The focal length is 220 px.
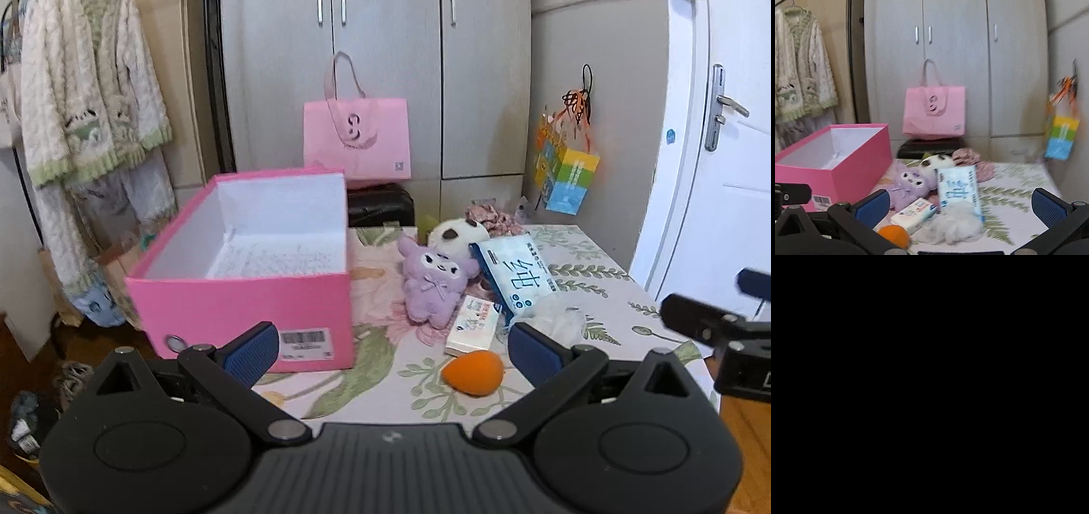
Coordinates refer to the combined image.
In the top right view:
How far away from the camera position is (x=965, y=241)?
0.995ft

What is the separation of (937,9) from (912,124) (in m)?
0.646

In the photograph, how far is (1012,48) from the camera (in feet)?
3.635

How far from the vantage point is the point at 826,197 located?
1.123 ft

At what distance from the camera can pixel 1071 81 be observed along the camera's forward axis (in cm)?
79.2

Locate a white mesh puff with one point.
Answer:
(953, 223)

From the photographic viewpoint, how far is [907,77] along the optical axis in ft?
3.970

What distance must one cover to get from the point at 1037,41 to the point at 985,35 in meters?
0.304

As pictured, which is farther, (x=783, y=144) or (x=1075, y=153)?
(x=783, y=144)

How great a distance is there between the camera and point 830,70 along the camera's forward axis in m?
1.253

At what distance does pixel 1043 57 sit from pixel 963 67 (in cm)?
47.5

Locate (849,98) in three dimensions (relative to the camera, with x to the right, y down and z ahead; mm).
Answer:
(-552, -194, 1393)

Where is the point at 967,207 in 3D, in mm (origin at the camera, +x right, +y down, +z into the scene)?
(55, 131, 339)

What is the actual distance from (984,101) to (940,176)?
0.866 metres

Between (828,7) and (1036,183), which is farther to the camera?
(828,7)

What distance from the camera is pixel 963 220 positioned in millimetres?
306

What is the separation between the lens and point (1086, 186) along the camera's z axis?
677mm

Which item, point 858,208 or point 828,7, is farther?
point 828,7
